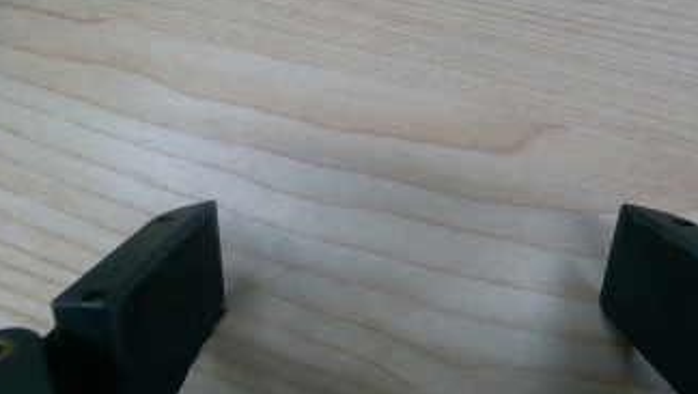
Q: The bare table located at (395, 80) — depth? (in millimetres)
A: Its depth is about 129 millimetres.
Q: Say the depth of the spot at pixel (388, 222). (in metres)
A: 0.108 metres or so.
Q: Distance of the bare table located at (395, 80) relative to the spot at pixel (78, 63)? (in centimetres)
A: They're about 9.1 centimetres apart.
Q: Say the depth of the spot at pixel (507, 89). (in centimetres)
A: The depth is 12.6 centimetres.
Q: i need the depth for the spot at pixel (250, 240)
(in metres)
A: Roughly 0.108 metres from the viewpoint.
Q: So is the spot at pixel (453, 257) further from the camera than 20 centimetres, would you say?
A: no
